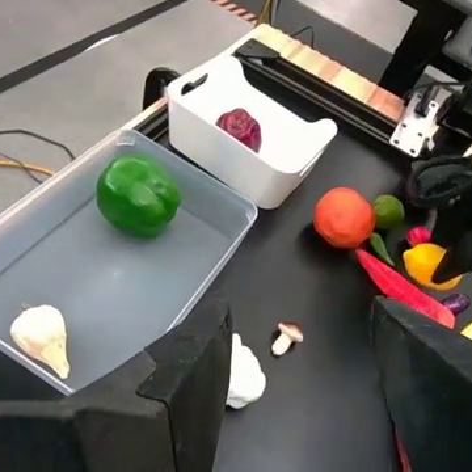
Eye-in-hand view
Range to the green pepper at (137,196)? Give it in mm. ~430mm.
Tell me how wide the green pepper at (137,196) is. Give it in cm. ~8.0cm.
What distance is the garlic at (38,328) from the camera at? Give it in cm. ~35.9cm.
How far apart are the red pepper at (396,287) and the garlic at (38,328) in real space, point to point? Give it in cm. ~38.4cm.
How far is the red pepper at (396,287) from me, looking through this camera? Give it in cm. ~51.3cm.
